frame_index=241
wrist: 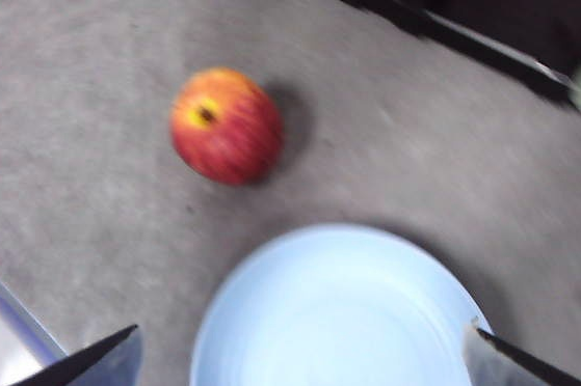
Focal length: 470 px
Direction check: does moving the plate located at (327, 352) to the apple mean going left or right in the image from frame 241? Left.
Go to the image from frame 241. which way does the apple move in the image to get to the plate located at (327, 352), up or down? Down.
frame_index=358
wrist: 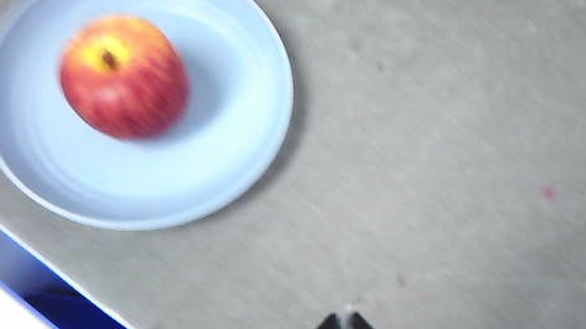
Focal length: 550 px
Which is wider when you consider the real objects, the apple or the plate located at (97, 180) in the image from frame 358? The plate.
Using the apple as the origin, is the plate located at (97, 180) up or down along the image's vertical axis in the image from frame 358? Down.
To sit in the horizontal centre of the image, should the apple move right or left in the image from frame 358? Right.
